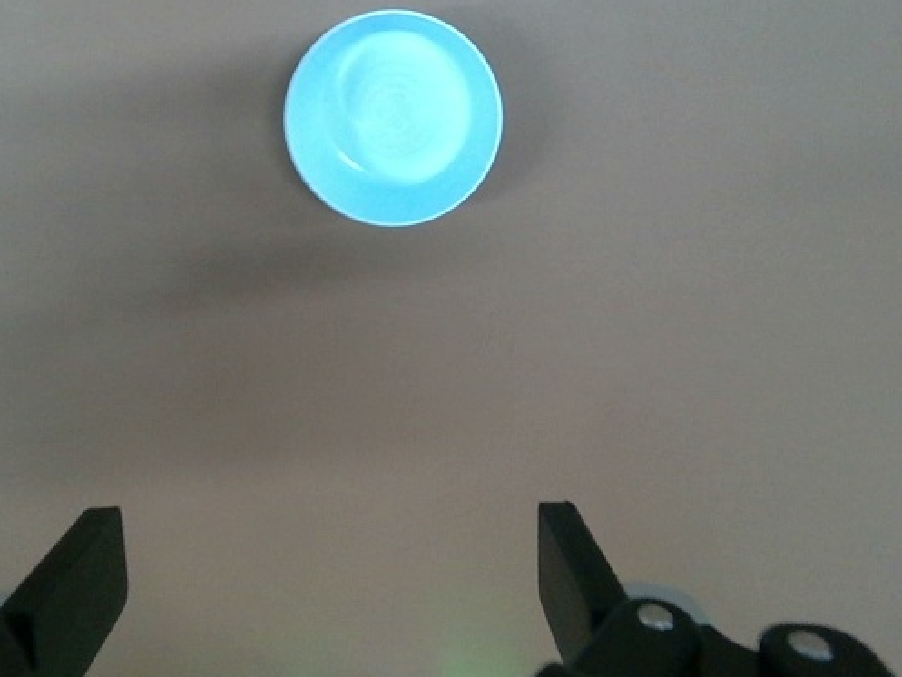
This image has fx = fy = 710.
Determine if the blue bowl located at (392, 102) is positioned left of the end effector. Answer yes or no.

No

What's the depth of the blue bowl in this frame? Measure in millimeters.

423

